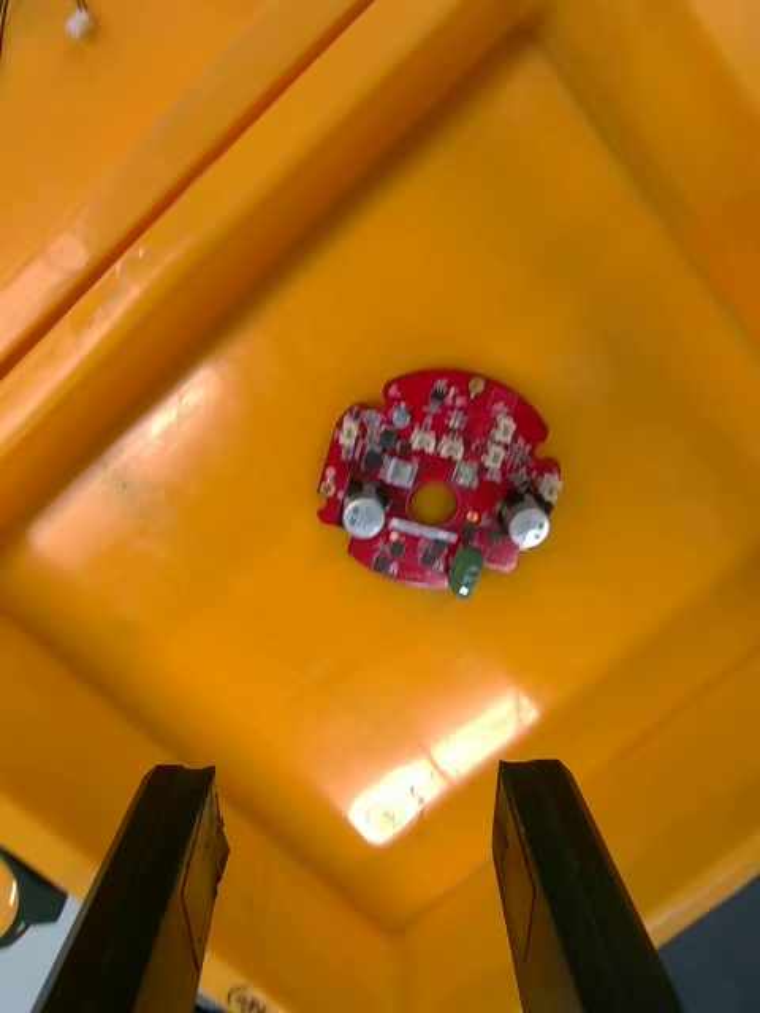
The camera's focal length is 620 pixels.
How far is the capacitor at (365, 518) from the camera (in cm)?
23.2
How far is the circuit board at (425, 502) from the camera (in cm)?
24.8
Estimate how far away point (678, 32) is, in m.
0.170
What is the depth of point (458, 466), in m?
0.239
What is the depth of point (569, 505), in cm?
25.9
